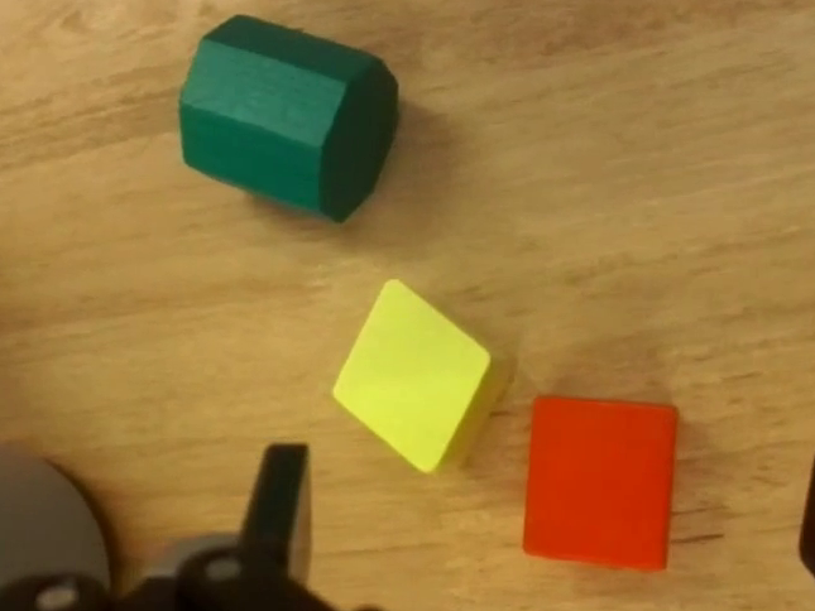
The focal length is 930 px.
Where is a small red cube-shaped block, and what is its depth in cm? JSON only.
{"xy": [600, 439], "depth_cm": 18.2}
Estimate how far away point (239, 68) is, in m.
0.202
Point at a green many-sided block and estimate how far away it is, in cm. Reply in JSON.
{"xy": [286, 118], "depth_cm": 19.9}
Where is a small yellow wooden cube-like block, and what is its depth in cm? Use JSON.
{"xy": [415, 385], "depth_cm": 19.1}
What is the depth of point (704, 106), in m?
0.212
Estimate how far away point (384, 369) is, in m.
0.193
